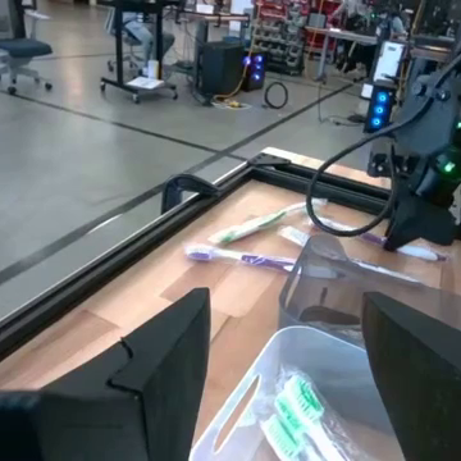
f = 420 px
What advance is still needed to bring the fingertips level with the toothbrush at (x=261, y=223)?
around 42.7 centimeters

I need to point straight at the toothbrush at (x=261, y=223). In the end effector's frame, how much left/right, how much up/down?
0.5 centimeters right; 11.9 centimeters down

